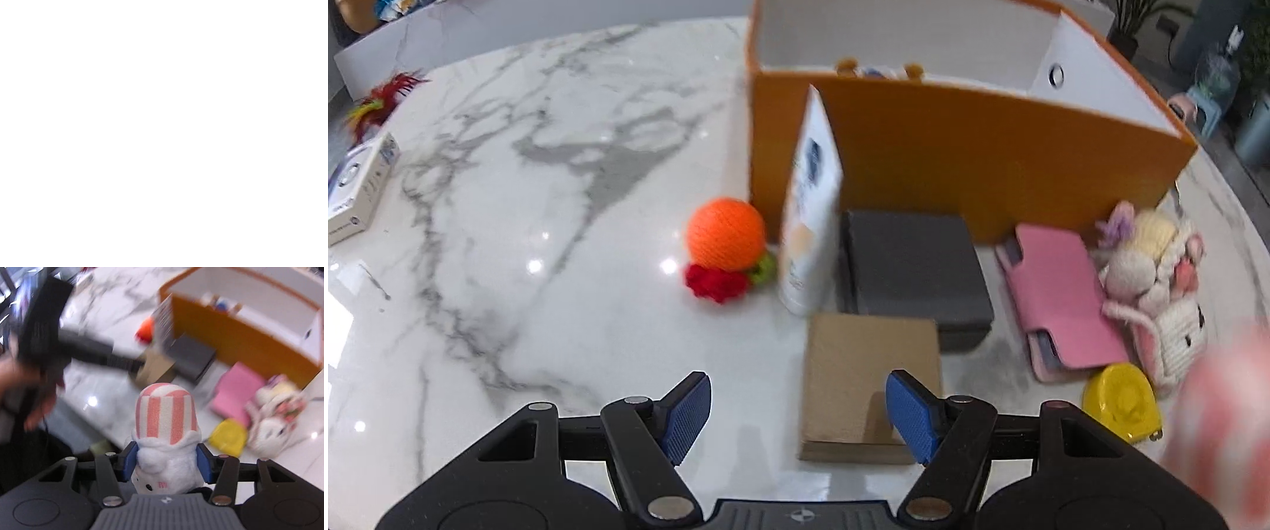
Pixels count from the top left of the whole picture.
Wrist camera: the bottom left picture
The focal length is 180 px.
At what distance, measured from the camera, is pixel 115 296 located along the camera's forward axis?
18.60 inches

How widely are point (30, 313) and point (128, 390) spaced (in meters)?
0.220

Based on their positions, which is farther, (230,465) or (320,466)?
(320,466)

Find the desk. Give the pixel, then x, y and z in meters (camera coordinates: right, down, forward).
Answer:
(320, 459), at (0.292, 0.111, 0.237)

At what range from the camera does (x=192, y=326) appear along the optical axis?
0.308 m

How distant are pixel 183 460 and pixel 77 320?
472 mm

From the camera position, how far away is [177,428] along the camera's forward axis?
0.119m

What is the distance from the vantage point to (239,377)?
0.299 metres

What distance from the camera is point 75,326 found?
0.426 meters

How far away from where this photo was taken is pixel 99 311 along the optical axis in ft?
1.461

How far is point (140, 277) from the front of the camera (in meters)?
0.518

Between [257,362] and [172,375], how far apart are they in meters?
0.146

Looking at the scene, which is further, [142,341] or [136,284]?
[136,284]

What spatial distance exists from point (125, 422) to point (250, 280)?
41.0 centimetres

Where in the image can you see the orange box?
(245,340)

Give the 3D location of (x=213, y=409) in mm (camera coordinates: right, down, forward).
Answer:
(82, 17, 290)

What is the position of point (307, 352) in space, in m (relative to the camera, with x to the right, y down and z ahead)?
(0.280, -0.091, 0.272)

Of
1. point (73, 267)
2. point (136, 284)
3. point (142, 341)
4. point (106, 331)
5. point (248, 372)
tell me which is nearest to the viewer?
point (248, 372)

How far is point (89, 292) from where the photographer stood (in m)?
0.507

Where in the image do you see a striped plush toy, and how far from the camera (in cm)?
[167, 419], 11.9 cm
